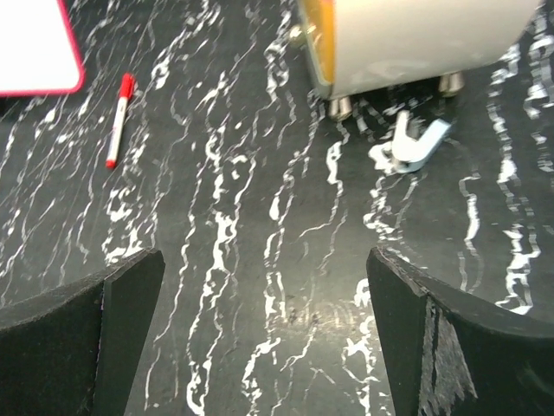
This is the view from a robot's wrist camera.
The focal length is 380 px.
Input: In this picture, how far from the camera is the point at 93,133? No need to be exact.
Output: About 48 cm.
Input: What's the depth to the point at 262,138? No need to be exact.
Output: About 44 cm.
Input: I want to know how far the point at 124,115 is from the point at 260,64. No need to be exact.
Output: About 19 cm.
Input: I'm trying to tell which is farther from the camera, the point at 260,64 or the point at 325,29.
Output: The point at 260,64.
